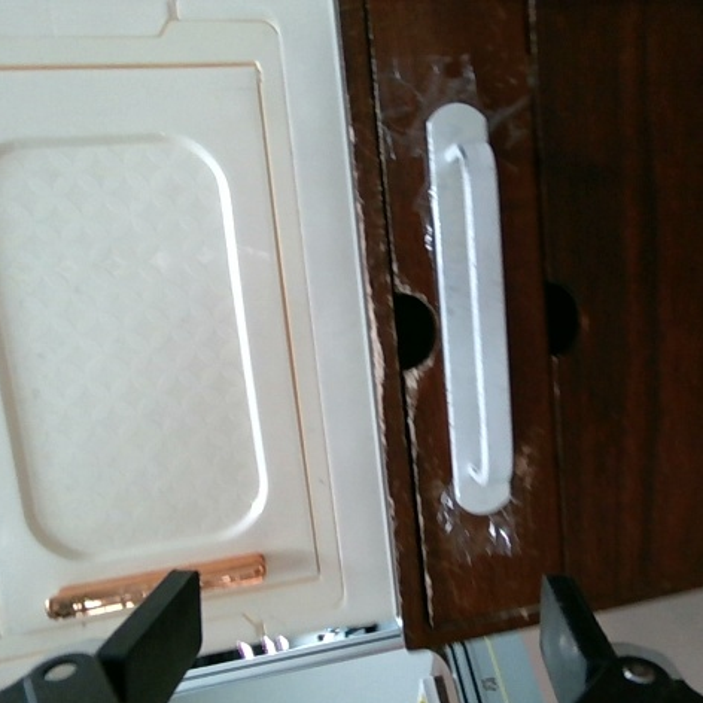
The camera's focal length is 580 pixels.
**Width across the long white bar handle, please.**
1.3 inches.

